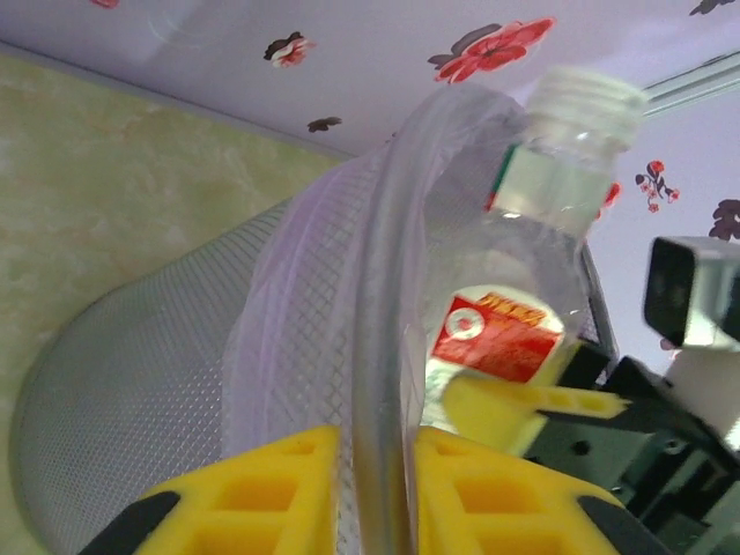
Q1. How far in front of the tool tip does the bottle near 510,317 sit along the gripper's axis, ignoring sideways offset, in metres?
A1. 0.078 metres

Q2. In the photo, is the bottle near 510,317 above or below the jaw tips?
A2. Above

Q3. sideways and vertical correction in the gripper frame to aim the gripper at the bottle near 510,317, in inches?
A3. Right: 2.0 inches, down: 1.1 inches

